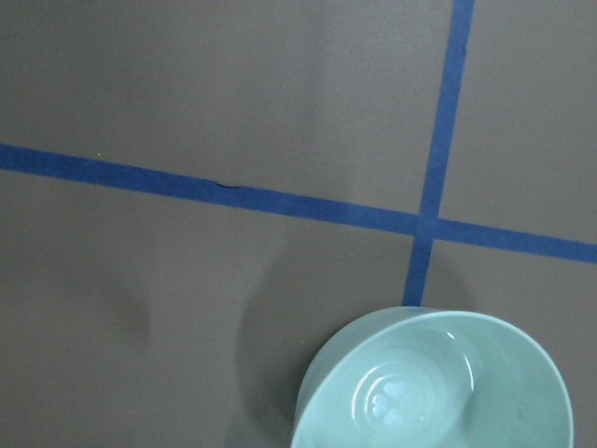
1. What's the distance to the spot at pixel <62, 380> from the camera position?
19 cm
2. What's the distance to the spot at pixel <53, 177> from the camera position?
18 cm
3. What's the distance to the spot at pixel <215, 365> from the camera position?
20 cm
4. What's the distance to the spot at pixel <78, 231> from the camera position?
18 cm
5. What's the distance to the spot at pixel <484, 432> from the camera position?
21 cm
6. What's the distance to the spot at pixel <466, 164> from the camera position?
21 cm
